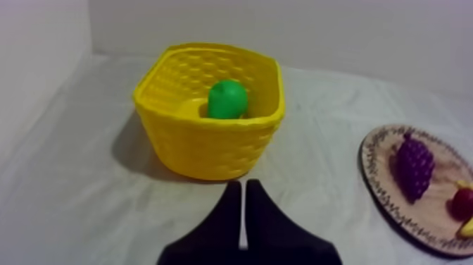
- Teleop here, how wide is the basket so I can set the jaws? Answer in a sentence.
- The basket is approximately 18.4 cm in width.
